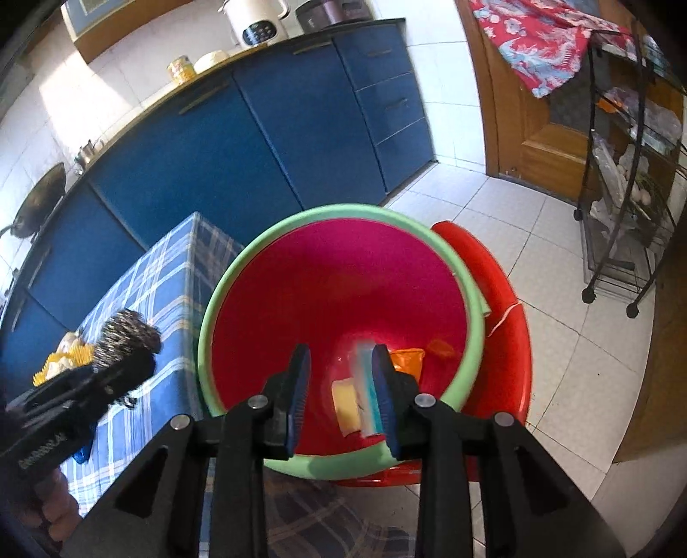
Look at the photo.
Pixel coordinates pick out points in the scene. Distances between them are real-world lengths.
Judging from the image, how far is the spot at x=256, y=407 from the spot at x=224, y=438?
roughly 0.6 inches
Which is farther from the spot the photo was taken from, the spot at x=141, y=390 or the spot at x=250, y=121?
The spot at x=250, y=121 is the more distant one.
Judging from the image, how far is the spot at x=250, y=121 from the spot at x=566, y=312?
They're about 42.4 inches apart.
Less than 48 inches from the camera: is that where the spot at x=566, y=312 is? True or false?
True
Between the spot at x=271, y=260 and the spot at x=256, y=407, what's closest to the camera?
It looks like the spot at x=256, y=407 is nearer.
